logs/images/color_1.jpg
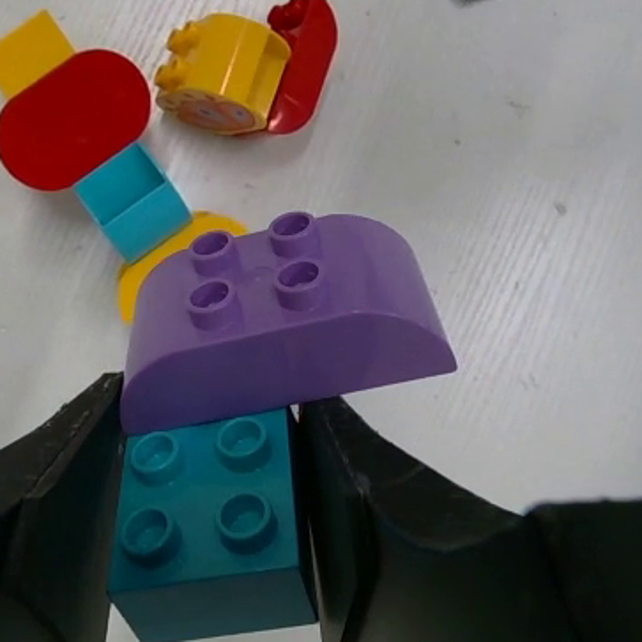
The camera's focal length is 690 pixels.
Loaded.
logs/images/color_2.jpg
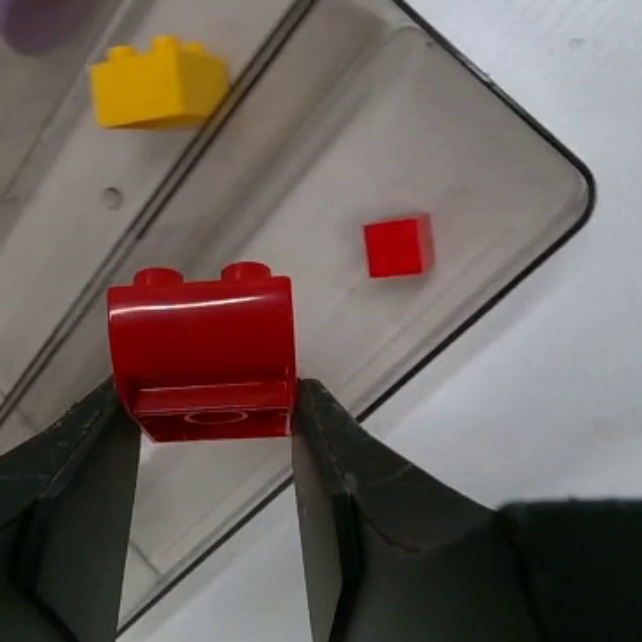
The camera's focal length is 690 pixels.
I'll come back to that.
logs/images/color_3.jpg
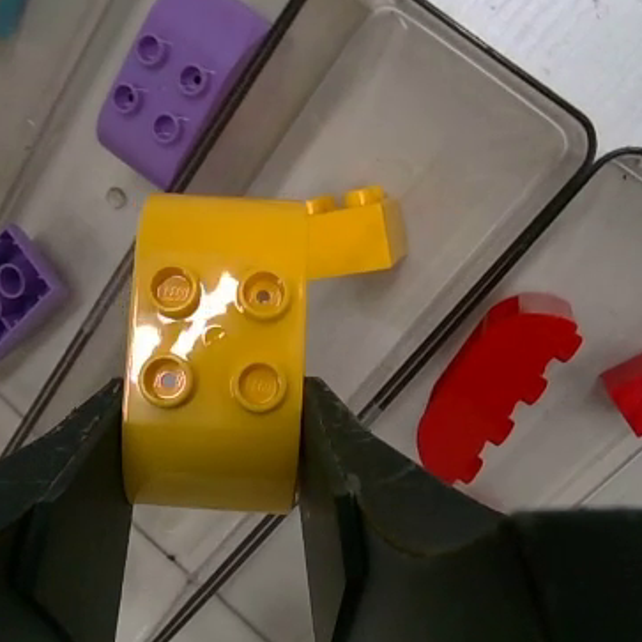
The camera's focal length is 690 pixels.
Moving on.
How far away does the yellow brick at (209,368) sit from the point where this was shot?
121 millimeters
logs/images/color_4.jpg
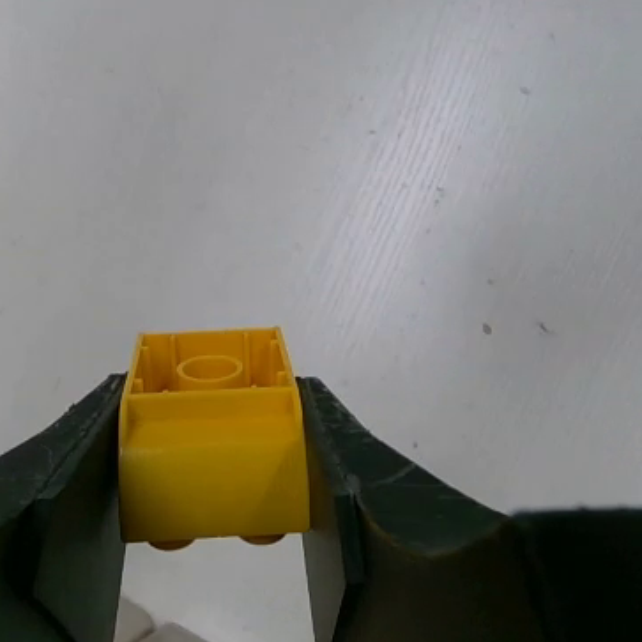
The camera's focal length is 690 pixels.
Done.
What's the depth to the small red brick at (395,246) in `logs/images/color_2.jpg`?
197 millimeters
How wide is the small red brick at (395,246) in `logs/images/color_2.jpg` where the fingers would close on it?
20 millimeters
